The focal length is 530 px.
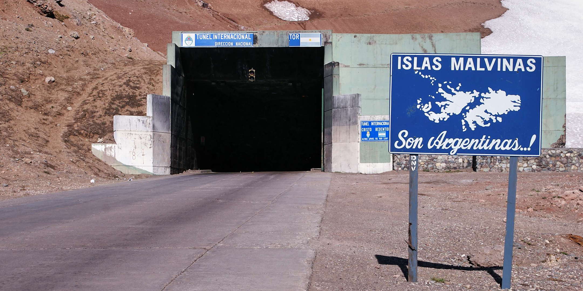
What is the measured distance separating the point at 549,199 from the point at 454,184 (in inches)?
260

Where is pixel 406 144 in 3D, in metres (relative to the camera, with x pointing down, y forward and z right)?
(-0.01, 6.49, 1.41)

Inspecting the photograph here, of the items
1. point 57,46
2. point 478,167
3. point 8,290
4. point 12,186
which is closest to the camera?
point 8,290

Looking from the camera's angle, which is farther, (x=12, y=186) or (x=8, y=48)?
(x=8, y=48)

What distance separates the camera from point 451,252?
8.18 m

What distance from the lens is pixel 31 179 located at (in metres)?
20.3

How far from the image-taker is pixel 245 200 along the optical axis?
48.4ft

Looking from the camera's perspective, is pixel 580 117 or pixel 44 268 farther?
pixel 580 117

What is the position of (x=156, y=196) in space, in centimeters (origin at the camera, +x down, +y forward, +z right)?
(153, 1603, -405)

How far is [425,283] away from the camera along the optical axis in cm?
649

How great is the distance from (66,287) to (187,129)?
28489 mm

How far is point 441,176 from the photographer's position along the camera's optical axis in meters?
24.2

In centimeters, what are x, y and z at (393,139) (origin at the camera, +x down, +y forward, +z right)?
(-7, 649, 125)

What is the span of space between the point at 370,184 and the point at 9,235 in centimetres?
1406

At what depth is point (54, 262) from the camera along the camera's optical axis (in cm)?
741

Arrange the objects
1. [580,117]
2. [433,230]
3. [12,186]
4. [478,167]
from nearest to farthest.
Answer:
1. [433,230]
2. [12,186]
3. [478,167]
4. [580,117]

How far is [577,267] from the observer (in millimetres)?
7178

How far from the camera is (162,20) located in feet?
257

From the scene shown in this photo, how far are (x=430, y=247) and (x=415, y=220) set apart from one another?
7.28ft

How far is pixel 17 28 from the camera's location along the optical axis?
131 ft

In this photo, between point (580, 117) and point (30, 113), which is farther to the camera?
point (580, 117)

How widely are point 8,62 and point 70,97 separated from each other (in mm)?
4759

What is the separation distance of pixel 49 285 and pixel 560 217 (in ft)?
35.5
